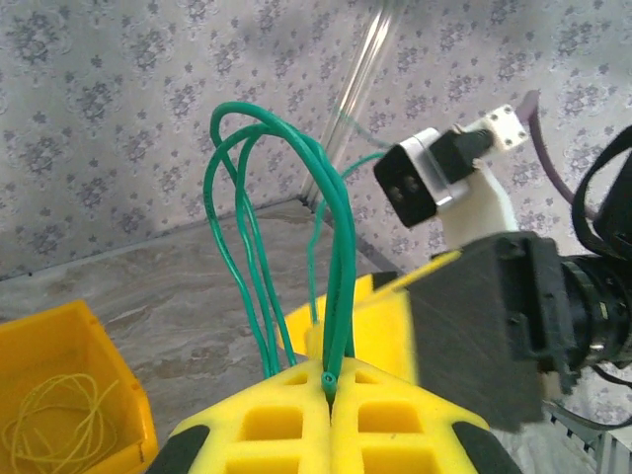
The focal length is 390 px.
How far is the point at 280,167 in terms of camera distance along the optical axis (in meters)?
0.803

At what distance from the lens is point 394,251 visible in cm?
84.8

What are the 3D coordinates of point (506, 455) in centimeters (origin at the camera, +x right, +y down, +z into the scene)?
(2.7, 3.1, 5.5)

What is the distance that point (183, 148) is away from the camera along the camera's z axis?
58.7 cm

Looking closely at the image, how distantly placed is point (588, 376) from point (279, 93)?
2.371 ft

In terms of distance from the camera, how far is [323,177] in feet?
0.258

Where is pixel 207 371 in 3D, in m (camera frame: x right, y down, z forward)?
(-0.143, 0.170, 0.490)

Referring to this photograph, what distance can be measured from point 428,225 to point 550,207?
0.221m

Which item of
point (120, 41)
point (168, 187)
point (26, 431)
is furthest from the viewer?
point (168, 187)

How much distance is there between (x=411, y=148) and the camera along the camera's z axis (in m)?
0.190

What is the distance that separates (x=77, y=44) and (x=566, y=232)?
28.47 inches

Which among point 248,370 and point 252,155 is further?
point 252,155

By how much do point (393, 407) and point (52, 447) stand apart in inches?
16.78

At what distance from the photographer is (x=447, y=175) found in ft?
0.606

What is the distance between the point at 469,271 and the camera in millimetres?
122

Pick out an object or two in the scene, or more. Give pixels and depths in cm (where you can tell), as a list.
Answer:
- yellowish cable (54, 425)
- teal-green cable (343, 239)
- yellow bin (109, 346): 38.8 cm

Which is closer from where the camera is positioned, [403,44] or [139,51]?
[139,51]

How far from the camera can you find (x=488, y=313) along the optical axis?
121 millimetres
